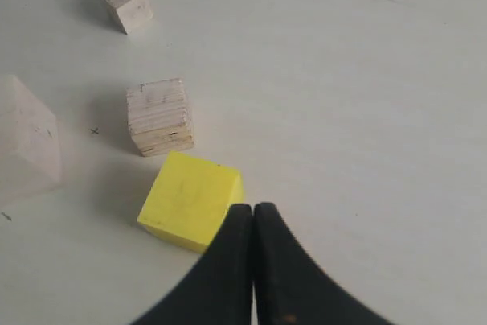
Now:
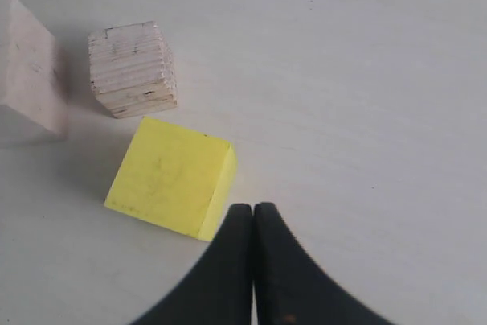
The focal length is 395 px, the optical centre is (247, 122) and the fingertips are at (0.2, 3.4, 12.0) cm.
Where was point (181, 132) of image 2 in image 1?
[199, 162]
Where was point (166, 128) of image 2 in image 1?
[188, 158]
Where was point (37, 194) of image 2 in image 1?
[76, 220]
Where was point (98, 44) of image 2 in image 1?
[135, 96]
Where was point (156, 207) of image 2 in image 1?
[179, 221]
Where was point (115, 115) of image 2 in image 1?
[143, 153]
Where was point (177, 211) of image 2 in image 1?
[195, 224]
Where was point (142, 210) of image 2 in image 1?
[168, 224]
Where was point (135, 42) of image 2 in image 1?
[164, 94]
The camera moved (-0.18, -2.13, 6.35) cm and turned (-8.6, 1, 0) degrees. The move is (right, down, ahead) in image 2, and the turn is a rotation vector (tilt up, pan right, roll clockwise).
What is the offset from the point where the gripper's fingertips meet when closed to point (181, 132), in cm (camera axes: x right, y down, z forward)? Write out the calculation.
In image 1: (199, 162)
Lens distortion: small
Without the rotation = (199, 162) rotated by (8.6, -1, 0) degrees = (192, 103)
Shift in y = 103 - 132 = -29 px
Pixels from centre = 103 - 122 = -19 px
Depth = (focal length * move down - pixels from centre * move ahead) / shift = (395 * (-2.13) - (-19) * 6.35) / (-29) = (-841.35 - (-120.65)) / (-29) = -720.7 / (-29) = 24.9 cm
Right of the camera = (x - centre x) * depth / focal length = (181 - 247) * 24.9 / 395 = -4.2 cm
Down from the camera = (y - centre y) * depth / focal length = (132 - 122) * 24.9 / 395 = 0.6 cm
From the fingertips = (right, down, depth) - fingertips = (-4.2, 0.6, 24.9) - (0.2, 3.4, 12.0) = (-4.4, -2.8, 12.9) cm
Would the fingertips close on that exact spot? no
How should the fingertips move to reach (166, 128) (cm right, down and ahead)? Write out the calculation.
In image 1: (188, 158)
Lens distortion: small
Without the rotation = (188, 158) rotated by (8.6, -1, 0) degrees = (181, 99)
Shift in y = 99 - 128 = -29 px
Pixels from centre = 99 - 122 = -23 px
Depth = (focal length * move down - pixels from centre * move ahead) / shift = (395 * (-2.13) - (-23) * 6.35) / (-29) = (-841.35 - (-146.05)) / (-29) = -695.3 / (-29) = 24.0 cm
Right of the camera = (x - centre x) * depth / focal length = (166 - 247) * 24.0 / 395 = -4.9 cm
Down from the camera = (y - centre y) * depth / focal length = (128 - 122) * 24.0 / 395 = 0.4 cm
From the fingertips = (right, down, depth) - fingertips = (-4.9, 0.4, 24.0) - (0.2, 3.4, 12.0) = (-5.1, -3.0, 12.0) cm
Would the fingertips close on that exact spot? no
